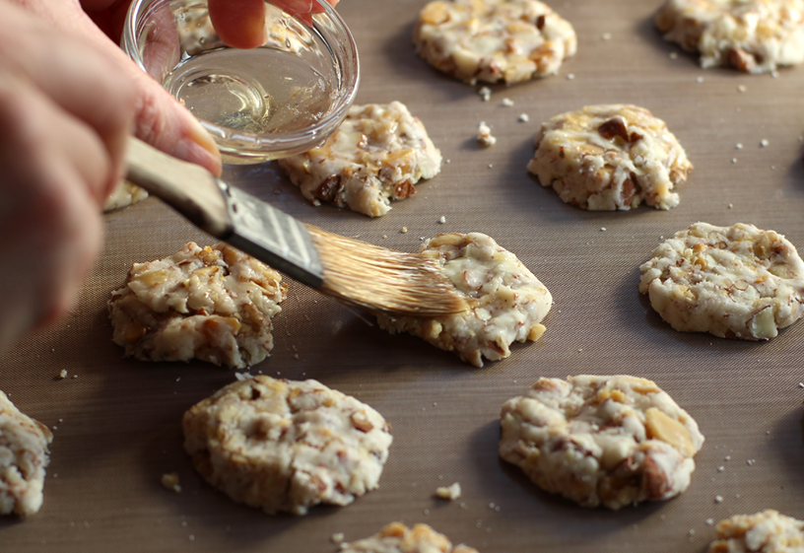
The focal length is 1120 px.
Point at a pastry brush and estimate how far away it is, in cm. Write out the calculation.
Position in the image: (295, 241)
Opposite edges: (126, 165), (463, 310)
Apparent size = sqrt((463 - 126)^2 + (310 - 165)^2) = 367 px
Physical size: about 10.0 cm
Distance = focal length * physical size / apparent size = 1120 * 10.0 / 367 = 30.5 cm
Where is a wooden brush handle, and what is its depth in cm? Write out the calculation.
Position in the image: (179, 186)
Opposite edges: (127, 148), (231, 224)
Apparent size = sqrt((231 - 127)^2 + (224 - 148)^2) = 129 px
Physical size: about 3.2 cm
Distance = focal length * physical size / apparent size = 1120 * 3.2 / 129 = 27.8 cm
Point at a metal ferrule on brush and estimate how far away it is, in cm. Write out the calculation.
Position in the image: (272, 237)
Opposite edges: (218, 184), (322, 280)
Apparent size = sqrt((322 - 218)^2 + (280 - 184)^2) = 142 px
Physical size: about 3.8 cm
Distance = focal length * physical size / apparent size = 1120 * 3.8 / 142 = 30.0 cm
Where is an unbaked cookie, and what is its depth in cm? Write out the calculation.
Position in the image: (286, 445)
Opposite edges: (185, 433), (386, 454)
Apparent size = sqrt((386 - 185)^2 + (454 - 433)^2) = 202 px
Physical size: about 5.4 cm
Distance = focal length * physical size / apparent size = 1120 * 5.4 / 202 = 29.9 cm
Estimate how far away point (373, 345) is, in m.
0.34
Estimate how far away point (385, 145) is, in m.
0.39
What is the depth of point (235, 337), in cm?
32.9
